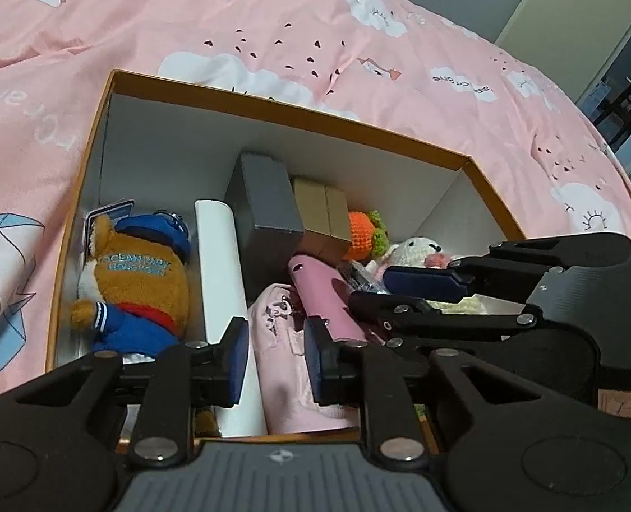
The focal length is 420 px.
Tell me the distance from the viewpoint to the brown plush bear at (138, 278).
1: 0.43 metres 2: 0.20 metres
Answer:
2
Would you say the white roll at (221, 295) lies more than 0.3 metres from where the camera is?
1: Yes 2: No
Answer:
2
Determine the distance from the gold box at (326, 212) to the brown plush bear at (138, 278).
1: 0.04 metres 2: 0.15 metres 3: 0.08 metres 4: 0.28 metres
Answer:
2
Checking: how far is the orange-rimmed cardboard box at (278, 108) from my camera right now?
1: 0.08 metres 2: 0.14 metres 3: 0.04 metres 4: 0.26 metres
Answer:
4
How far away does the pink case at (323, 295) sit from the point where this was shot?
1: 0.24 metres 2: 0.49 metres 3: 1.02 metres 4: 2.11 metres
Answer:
1
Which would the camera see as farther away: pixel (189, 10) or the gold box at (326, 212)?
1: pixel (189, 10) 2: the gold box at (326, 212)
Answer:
1
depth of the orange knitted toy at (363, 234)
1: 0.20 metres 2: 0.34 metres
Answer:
2
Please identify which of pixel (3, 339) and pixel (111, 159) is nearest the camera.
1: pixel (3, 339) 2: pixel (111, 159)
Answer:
1
